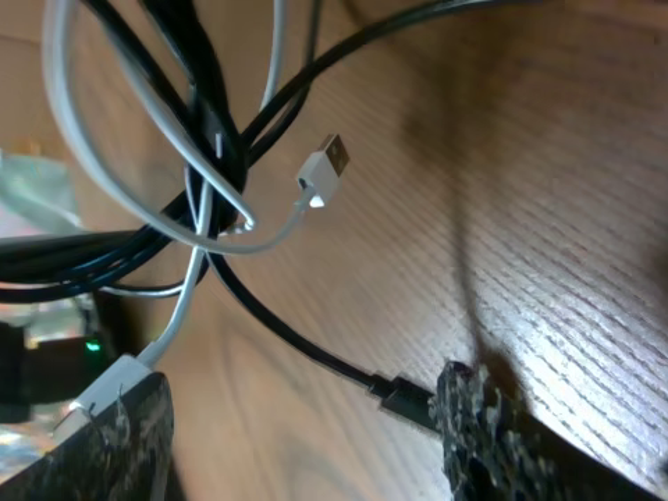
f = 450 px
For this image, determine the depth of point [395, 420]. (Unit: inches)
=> 6.9 in
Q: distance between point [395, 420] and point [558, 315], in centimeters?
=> 7.7 cm
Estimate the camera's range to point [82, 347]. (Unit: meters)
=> 0.433 m
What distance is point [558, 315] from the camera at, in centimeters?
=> 12.9 cm
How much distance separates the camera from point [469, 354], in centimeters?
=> 15.1 cm
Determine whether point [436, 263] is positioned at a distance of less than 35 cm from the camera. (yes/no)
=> yes
